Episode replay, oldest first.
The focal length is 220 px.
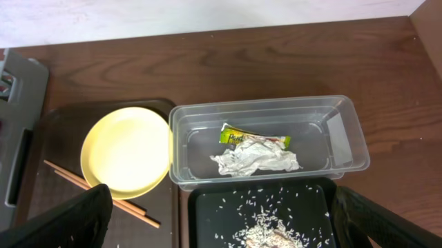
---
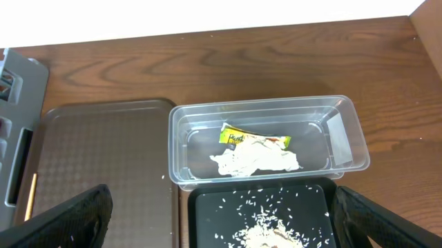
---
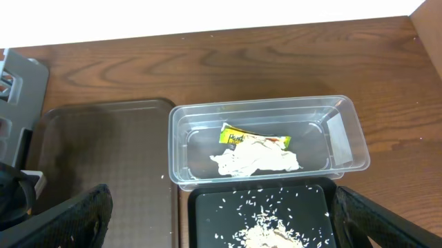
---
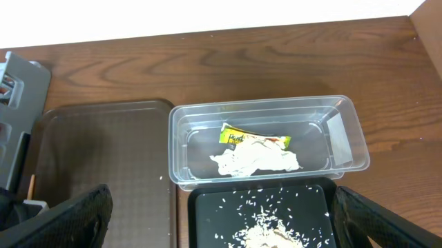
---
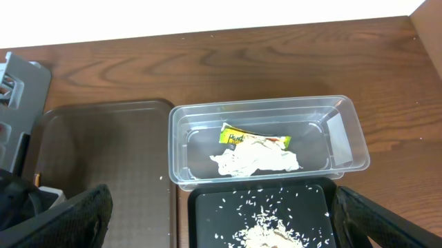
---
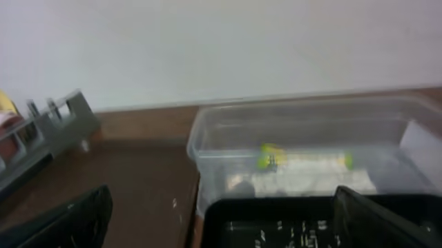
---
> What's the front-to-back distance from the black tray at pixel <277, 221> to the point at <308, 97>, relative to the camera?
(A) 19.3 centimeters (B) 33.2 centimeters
(B)
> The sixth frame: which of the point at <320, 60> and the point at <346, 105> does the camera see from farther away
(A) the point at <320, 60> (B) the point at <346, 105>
(A)
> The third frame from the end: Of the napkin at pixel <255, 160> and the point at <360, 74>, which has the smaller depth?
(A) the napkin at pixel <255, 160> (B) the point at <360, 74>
(A)
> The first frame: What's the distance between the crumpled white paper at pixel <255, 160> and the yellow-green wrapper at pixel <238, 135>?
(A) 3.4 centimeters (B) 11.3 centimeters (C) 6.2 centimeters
(C)
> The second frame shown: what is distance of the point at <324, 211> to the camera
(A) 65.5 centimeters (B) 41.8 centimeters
(B)
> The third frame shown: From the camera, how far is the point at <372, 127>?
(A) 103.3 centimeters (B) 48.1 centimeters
(B)
